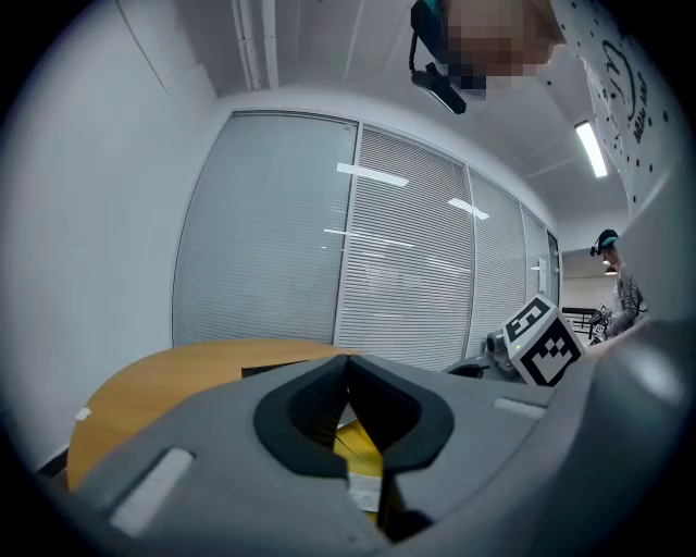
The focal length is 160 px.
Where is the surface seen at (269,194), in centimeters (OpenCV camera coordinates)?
(-49.6, -52.7, 92.9)

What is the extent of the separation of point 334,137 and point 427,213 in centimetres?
92.8

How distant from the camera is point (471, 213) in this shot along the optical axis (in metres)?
1.238

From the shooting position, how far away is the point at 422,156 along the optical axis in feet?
3.839

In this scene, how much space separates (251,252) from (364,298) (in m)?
0.741

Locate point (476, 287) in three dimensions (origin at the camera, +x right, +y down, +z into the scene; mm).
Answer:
(1126, 98, 1204)

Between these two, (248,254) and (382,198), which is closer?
(248,254)

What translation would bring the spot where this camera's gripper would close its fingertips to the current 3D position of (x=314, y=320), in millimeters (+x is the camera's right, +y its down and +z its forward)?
(-198, 208, 835)

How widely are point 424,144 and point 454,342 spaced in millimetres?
1745

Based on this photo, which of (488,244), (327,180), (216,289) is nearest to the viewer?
(216,289)

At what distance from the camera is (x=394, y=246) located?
1.059 m

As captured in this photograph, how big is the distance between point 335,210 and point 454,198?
105.8cm

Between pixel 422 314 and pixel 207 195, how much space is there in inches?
67.26

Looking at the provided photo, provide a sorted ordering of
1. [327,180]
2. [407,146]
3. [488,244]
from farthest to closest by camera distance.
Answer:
[488,244]
[407,146]
[327,180]

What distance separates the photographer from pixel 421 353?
1.070m

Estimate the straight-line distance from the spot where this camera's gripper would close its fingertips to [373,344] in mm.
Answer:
986

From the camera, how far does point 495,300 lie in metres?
1.261

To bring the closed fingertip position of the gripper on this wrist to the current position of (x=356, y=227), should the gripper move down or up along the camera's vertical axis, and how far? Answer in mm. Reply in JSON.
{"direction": "up", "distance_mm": 361}

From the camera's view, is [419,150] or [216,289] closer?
[216,289]

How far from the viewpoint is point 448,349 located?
1.121 meters

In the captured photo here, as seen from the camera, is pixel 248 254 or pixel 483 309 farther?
pixel 483 309

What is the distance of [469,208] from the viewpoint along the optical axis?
1237 millimetres

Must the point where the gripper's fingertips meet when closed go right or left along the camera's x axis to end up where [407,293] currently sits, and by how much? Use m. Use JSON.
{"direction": "right", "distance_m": 0.399}

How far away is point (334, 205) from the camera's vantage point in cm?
100.3

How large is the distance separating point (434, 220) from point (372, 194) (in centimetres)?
52.3

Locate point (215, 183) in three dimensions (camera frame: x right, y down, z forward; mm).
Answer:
(-898, -640, 859)

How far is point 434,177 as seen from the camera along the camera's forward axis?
117.4 centimetres
